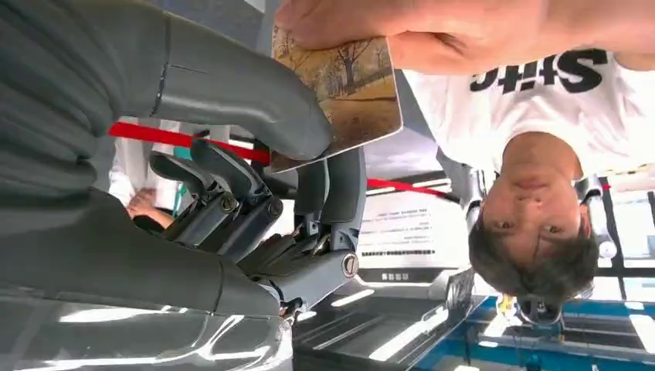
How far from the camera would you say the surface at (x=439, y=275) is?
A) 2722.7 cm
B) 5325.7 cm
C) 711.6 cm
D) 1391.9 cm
C)
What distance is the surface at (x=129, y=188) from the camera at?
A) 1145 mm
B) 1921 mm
B)
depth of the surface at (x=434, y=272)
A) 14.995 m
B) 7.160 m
B)
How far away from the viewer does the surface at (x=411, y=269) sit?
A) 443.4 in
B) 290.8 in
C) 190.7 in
B)
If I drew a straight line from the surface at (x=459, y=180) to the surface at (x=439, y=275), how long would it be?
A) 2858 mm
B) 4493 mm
B)
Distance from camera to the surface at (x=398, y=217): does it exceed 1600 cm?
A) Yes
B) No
B)
